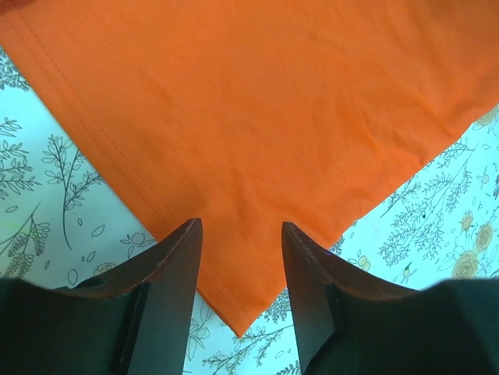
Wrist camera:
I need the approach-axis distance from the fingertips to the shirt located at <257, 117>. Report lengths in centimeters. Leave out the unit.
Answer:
8.7
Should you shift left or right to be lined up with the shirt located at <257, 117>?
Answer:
right
